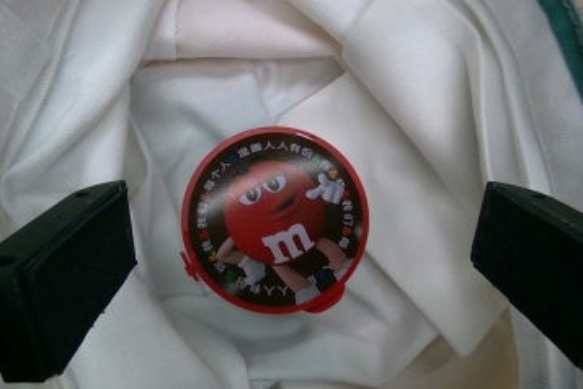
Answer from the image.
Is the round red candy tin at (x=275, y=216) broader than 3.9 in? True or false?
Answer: False
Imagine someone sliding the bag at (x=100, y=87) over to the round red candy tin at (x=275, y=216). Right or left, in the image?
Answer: Right
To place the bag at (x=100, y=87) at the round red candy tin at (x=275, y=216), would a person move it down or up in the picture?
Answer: Down
